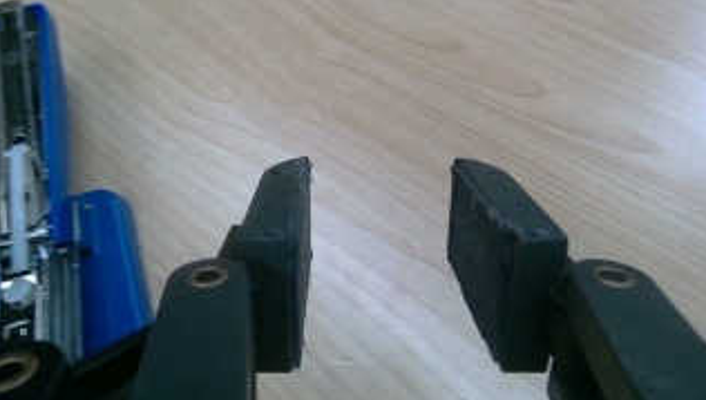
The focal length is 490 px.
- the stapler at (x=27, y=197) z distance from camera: 15.5 centimeters
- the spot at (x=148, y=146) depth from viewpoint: 20.3 centimeters
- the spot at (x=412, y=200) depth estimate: 18.8 centimeters
